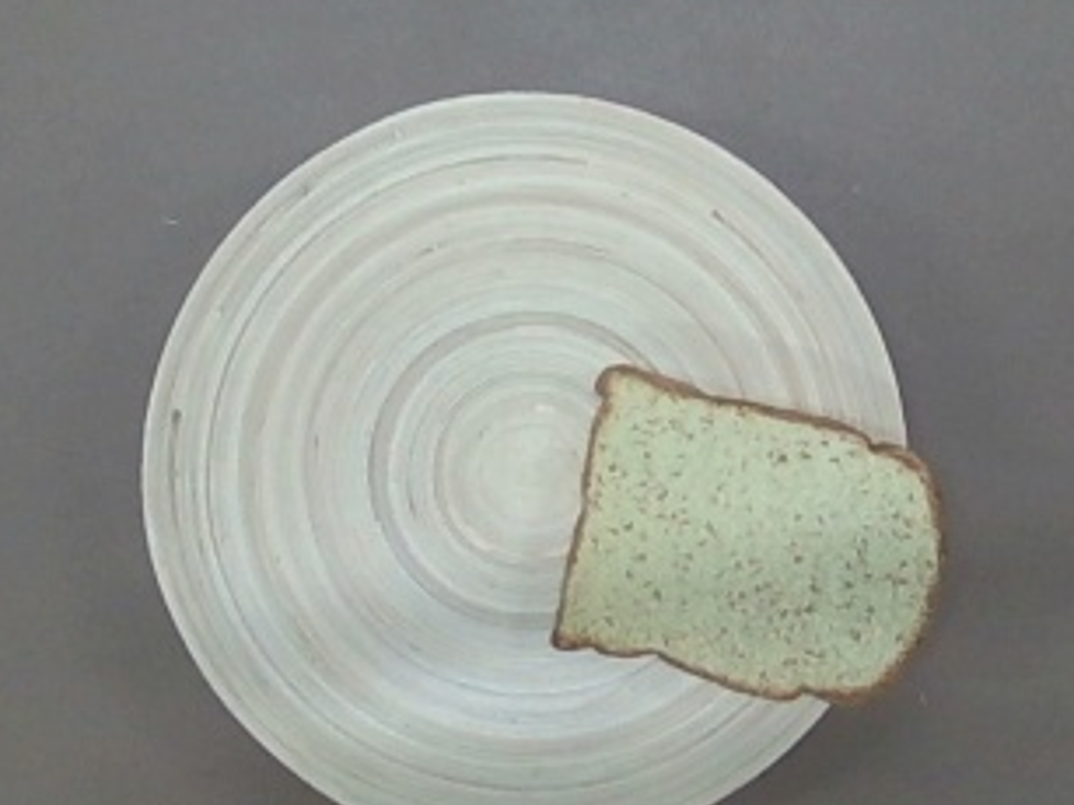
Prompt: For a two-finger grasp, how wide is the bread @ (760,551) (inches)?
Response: 5.5 in

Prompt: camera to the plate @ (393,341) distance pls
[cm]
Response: 55.0 cm

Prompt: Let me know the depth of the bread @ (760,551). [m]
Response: 0.522 m

